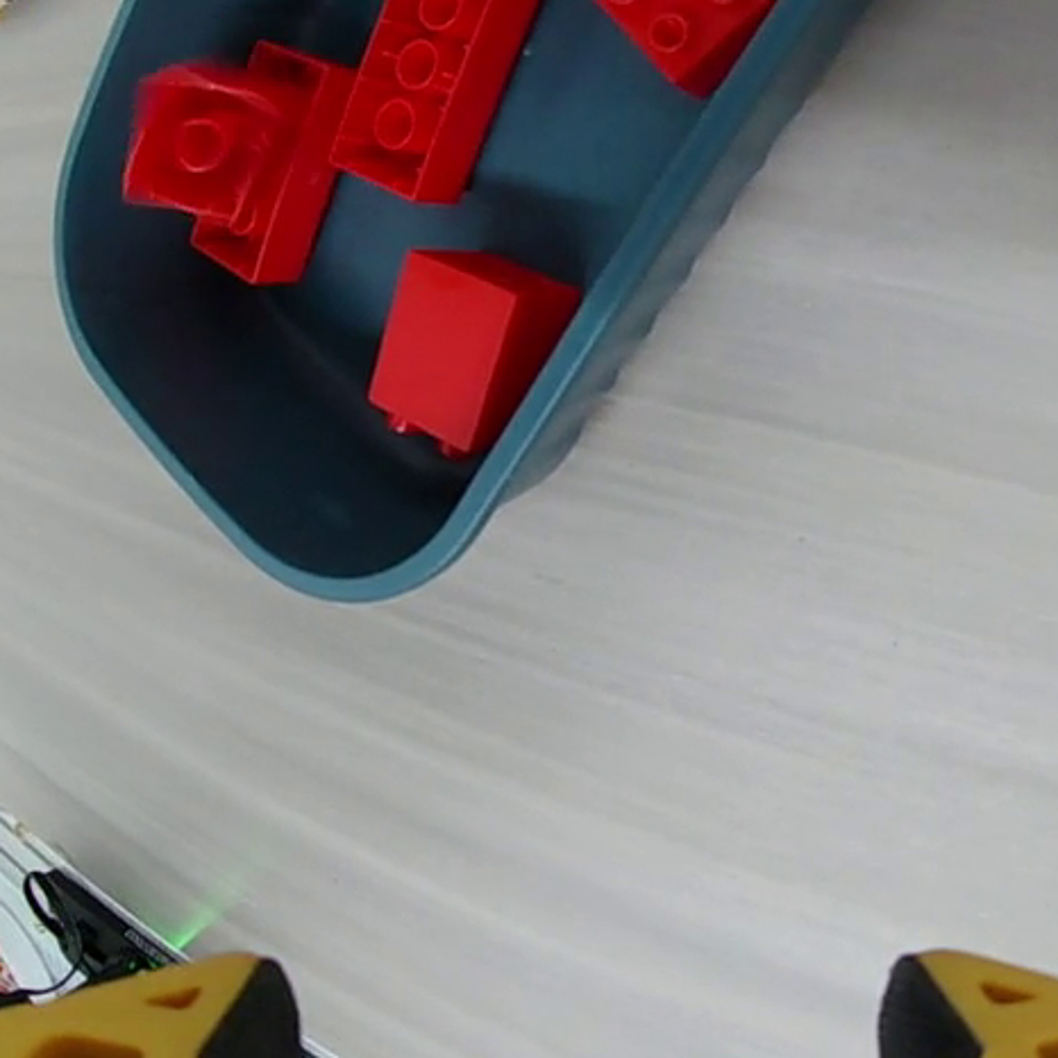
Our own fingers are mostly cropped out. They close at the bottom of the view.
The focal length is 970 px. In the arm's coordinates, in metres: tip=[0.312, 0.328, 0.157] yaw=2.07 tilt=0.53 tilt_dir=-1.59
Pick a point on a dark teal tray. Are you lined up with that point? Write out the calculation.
Dark teal tray: pixel (607, 178)
Where the gripper would land: (893, 626)
Error right in the image: about -0.069 m
Error up in the image: about 0.103 m
Image right, in the arm's axes = (cos(yaw), sin(yaw)) = (cos(2.07), sin(2.07)) = (-0.479, 0.878)
Image up, in the arm's axes = (-sin(yaw), cos(yaw)) = (-0.878, -0.479)
Move = error right * image right + error up * image up = -0.069 * (-0.479, 0.878) + 0.103 * (-0.878, -0.479) = (-0.057, -0.110) m
New position = tip + move = (0.312, 0.328) + (-0.057, -0.110) = (0.255, 0.218) m
Distance to move = sqrt((-0.057)^2 + (-0.110)^2) = 0.124 m
Lined up (within 0.02 m)? 0.124 >= 0.02, so no
